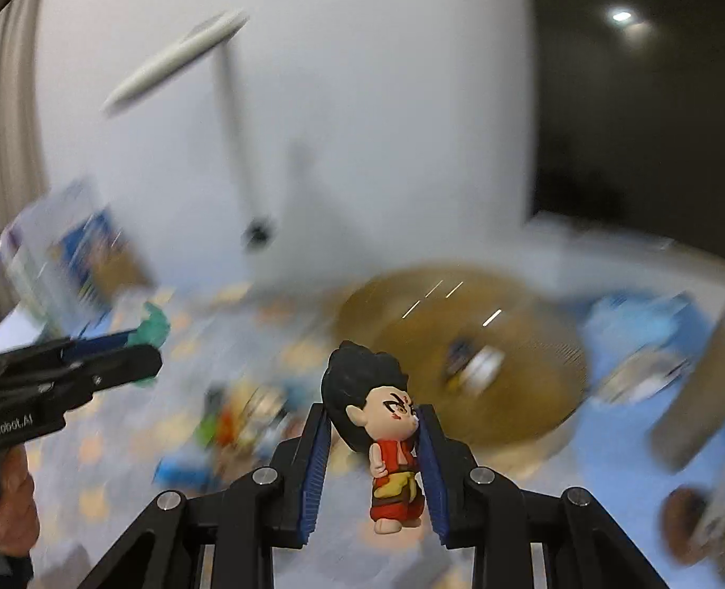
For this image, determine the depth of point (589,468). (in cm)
~22.1 centimeters.

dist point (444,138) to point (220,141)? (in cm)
~33.2 centimeters.

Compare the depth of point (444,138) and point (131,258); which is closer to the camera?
Point (444,138).

